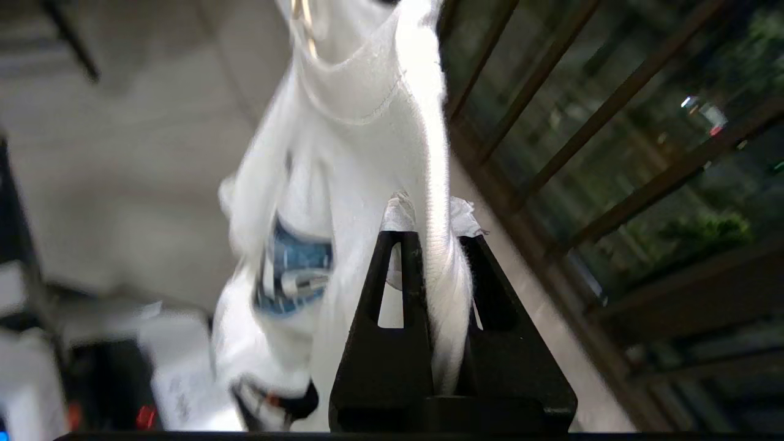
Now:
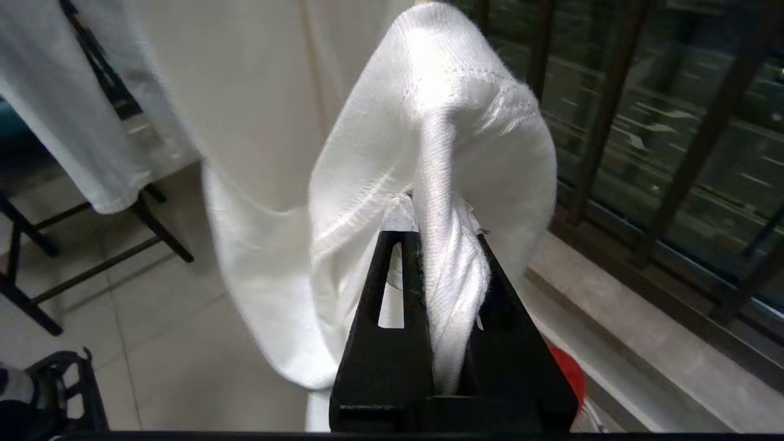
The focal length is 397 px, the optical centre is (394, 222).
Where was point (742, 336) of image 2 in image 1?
[553, 277]
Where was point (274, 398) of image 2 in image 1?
[170, 236]
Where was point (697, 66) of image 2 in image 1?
[605, 74]
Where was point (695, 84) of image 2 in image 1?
[599, 87]
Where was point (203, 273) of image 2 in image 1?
[110, 96]
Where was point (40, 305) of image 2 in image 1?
out of view
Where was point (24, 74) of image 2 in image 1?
out of view
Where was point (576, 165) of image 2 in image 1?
[497, 118]
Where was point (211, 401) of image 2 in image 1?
[102, 223]
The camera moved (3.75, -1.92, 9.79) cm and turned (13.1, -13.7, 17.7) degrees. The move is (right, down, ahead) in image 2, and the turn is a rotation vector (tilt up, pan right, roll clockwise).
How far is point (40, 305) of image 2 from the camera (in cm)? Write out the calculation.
In image 1: out of view, so can't triangulate
Depth by eye ≈ 124.9 cm
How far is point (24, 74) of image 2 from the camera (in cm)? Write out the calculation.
In image 1: out of view, so can't triangulate
Depth by eye ≈ 65.0 cm
